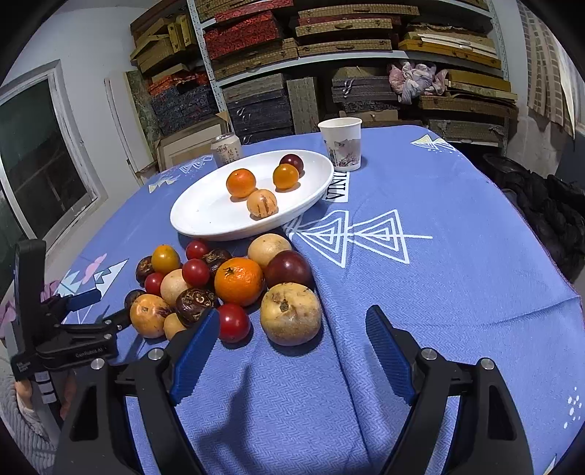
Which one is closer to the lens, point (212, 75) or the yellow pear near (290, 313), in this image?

The yellow pear near (290, 313).

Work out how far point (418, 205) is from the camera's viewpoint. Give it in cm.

24.6 cm.

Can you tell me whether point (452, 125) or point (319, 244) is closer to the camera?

Point (319, 244).

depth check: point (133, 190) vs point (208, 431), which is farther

Point (133, 190).

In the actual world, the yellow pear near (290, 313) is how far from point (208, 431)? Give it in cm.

11.2 cm.

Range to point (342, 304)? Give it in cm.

16.4 cm.

